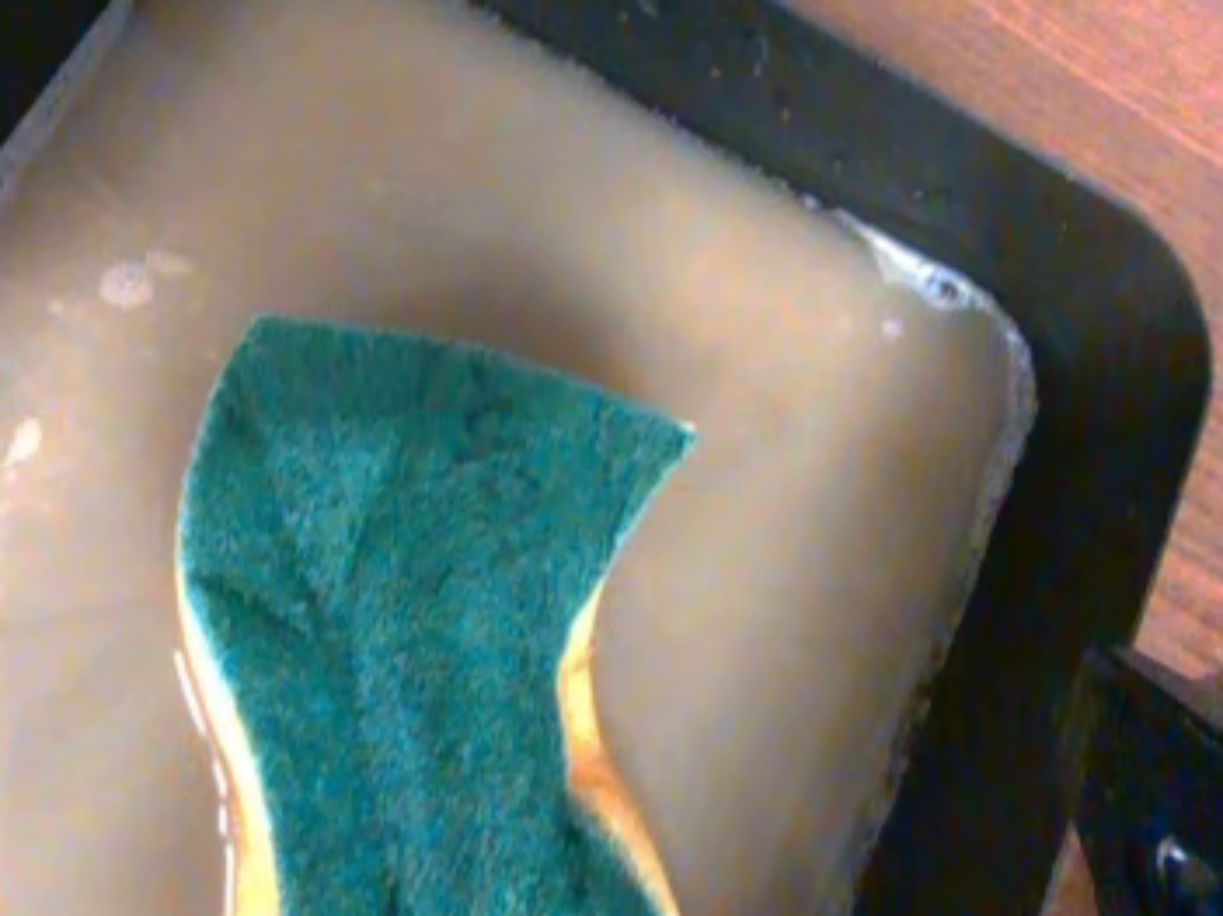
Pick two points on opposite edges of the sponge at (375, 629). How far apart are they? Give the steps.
Physical span ≈ 5.5 cm
Opposite edges: (185, 627), (589, 632)
Apparent span = sqrt((589 - 185)^2 + (632 - 627)^2) = 404 px
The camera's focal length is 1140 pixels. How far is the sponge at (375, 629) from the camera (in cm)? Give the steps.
Distance from the camera = focal length * physical span / apparent span = 1140 * 5.5 / 404 = 15.5 cm
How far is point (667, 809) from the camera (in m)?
0.18
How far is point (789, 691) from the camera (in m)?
0.19
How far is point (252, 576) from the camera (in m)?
0.15
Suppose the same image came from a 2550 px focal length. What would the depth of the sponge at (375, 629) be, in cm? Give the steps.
Distance from the camera = focal length * physical span / apparent span = 2550 * 5.5 / 404 = 34.7 cm
